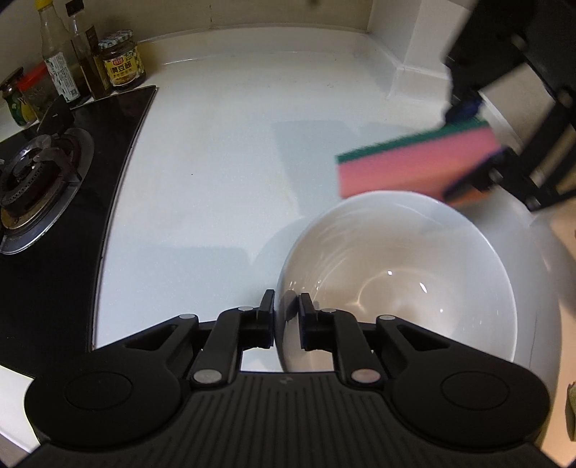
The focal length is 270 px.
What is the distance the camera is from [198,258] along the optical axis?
0.216 meters

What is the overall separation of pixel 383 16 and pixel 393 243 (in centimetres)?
40.9

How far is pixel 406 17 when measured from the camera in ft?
0.862

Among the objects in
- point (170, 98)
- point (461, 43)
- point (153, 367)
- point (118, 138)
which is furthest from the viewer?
point (170, 98)

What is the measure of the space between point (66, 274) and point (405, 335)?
10.83 inches

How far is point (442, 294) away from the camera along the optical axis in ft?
0.553

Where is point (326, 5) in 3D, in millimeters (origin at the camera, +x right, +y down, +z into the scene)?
(64, -399, 335)

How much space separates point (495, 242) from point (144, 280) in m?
0.362

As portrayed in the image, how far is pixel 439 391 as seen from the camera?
0.158 feet

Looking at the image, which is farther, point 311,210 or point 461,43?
point 311,210

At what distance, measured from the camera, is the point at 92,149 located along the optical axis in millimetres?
263

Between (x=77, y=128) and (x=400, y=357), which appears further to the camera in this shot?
(x=77, y=128)

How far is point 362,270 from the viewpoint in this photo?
0.576 feet

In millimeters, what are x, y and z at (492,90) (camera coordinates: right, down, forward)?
(324, -231, 289)

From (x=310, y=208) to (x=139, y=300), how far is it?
0.172m

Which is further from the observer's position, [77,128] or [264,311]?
[77,128]

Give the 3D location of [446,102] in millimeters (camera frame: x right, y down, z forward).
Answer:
(268, -227, 362)

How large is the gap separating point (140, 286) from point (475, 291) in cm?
26.0

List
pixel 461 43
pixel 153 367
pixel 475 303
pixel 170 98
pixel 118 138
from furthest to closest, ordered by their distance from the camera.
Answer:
pixel 170 98
pixel 118 138
pixel 475 303
pixel 461 43
pixel 153 367

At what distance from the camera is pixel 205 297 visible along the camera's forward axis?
20.0cm

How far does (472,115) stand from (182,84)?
391 millimetres

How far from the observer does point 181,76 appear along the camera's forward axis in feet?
1.171

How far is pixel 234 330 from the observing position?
86 mm
